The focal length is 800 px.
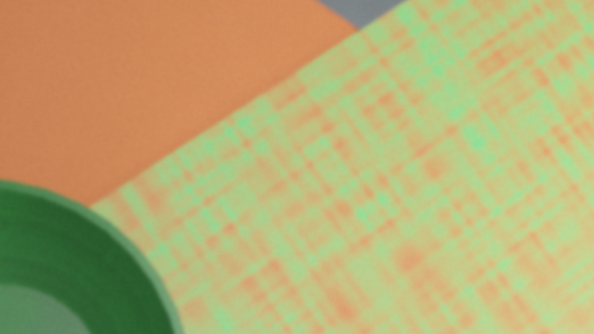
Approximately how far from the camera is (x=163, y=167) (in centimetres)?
29.3

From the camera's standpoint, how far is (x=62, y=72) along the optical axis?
297 millimetres

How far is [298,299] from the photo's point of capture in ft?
0.943

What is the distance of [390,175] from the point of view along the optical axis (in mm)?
301

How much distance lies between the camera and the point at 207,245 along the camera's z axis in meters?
0.288

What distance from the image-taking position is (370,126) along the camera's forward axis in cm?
30.5

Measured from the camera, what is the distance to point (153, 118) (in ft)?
0.975

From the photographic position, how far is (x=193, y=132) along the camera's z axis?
298mm
